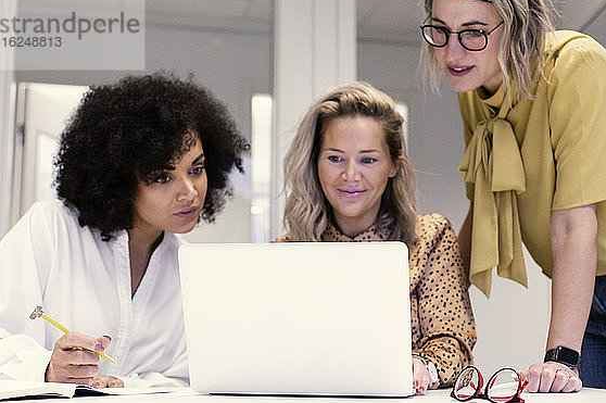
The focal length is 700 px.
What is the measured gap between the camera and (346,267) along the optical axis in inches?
37.4

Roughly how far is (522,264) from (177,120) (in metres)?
0.97

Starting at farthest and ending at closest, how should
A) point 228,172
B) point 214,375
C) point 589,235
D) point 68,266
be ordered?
point 228,172
point 68,266
point 589,235
point 214,375

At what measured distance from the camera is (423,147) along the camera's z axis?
8.12 ft

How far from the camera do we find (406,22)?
2.50 metres

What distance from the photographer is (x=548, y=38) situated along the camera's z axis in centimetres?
156

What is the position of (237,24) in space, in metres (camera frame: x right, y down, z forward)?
(-0.23, -0.62, 2.45)

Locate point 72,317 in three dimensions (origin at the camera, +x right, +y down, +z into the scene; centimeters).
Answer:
(-56, 28, 170)

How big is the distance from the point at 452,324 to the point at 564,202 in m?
0.36

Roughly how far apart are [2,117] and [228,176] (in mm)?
769

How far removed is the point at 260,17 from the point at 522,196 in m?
1.25

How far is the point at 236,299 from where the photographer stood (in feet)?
3.23

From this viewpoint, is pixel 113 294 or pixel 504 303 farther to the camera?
pixel 504 303

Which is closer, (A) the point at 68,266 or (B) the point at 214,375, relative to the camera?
(B) the point at 214,375

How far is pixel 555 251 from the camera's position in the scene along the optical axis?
1447mm

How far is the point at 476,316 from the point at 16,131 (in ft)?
5.49

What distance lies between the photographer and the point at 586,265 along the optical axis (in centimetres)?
138

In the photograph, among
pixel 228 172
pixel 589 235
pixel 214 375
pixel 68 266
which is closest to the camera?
pixel 214 375

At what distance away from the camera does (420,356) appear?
1.49 m

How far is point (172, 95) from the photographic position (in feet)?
6.50

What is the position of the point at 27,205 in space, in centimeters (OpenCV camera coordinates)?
(-89, 1, 228)

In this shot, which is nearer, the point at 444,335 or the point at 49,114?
the point at 444,335

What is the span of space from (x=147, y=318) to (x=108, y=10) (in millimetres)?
1160
